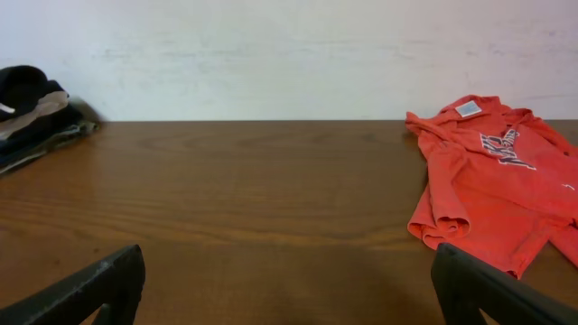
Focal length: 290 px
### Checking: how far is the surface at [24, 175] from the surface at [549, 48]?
Approx. 36.1in

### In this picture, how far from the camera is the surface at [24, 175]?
Approx. 18.7in

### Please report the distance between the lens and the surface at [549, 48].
Approx. 20.1in

